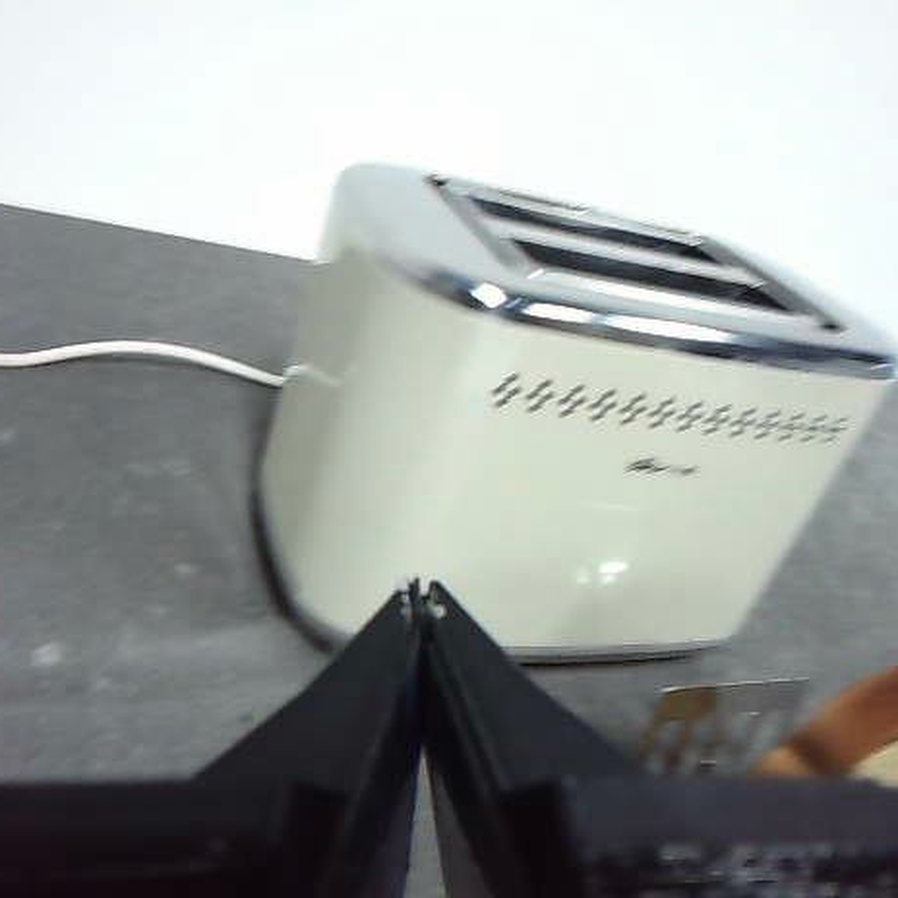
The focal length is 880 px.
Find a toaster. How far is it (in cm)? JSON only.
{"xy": [581, 415], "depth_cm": 32.1}
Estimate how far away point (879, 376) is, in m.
0.36
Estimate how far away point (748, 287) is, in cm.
40.7
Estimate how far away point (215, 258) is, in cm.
75.1
